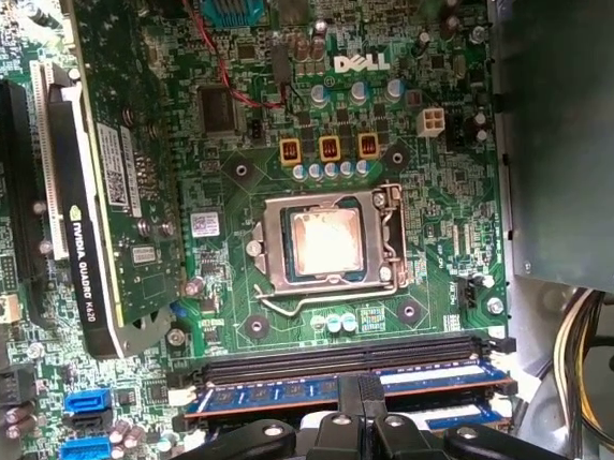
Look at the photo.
<question>what is distance between the processor socket seen at x=319, y=243 and the motherboard seen at x=235, y=181
(in m)</question>
<answer>0.050m.</answer>
<question>Give an estimate of the overall length of the processor socket seen at x=319, y=243. (in m)</question>
<answer>0.072m.</answer>
<question>How wide should I open the fingers to get around the processor socket seen at x=319, y=243 (m)?</question>
<answer>0.051m.</answer>
